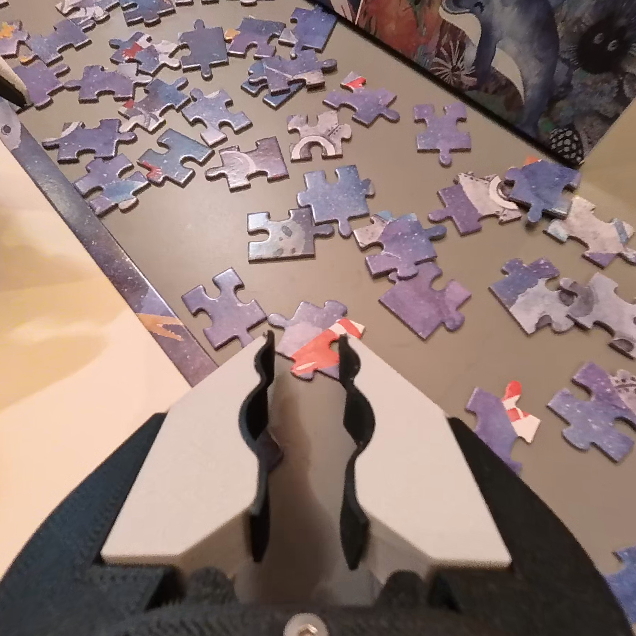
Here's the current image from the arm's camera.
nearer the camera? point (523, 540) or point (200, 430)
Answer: It looks like point (523, 540) is nearer.
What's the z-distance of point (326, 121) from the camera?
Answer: About 22.4 centimeters.
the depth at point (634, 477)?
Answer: Its depth is about 14.0 centimeters.
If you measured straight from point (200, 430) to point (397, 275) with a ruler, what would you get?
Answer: About 12.3 centimeters, straight-line.
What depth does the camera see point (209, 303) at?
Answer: Close to 17.5 centimeters.
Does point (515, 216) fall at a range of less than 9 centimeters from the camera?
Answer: no
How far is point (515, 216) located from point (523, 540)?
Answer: Somewhere around 16.6 centimeters.
